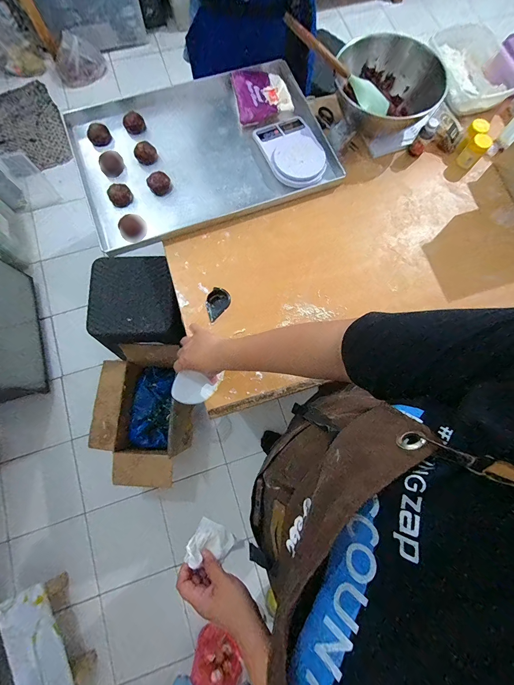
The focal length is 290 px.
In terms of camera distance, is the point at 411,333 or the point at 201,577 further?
the point at 201,577

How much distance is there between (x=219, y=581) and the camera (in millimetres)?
423

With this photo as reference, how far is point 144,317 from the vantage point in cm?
91.0

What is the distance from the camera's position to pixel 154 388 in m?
1.16

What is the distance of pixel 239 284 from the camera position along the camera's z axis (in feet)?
2.12

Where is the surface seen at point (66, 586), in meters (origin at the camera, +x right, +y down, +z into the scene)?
(-0.694, 0.890, 1.064)

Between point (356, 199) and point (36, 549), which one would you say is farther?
point (36, 549)

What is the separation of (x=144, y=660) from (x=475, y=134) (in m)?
1.92

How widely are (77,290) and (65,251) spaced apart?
19.1 centimetres

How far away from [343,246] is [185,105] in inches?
22.14

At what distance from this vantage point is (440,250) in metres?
0.67

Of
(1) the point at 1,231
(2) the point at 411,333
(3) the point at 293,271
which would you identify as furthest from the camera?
(1) the point at 1,231

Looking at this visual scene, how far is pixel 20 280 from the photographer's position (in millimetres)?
1234

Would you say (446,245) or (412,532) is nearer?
(412,532)

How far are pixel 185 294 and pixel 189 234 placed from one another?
0.491 feet

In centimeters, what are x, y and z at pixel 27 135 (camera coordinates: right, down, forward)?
(-119.0, -107.4, 151.0)

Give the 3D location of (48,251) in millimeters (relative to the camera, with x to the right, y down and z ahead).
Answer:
(-982, -427, 1374)

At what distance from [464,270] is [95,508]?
4.841 feet

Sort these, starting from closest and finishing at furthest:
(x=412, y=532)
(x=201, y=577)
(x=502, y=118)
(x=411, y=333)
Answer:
(x=412, y=532)
(x=411, y=333)
(x=201, y=577)
(x=502, y=118)

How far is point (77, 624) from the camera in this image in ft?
3.34

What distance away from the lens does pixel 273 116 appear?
737mm

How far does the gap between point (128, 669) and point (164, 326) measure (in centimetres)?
122.6

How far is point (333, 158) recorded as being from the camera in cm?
69.6
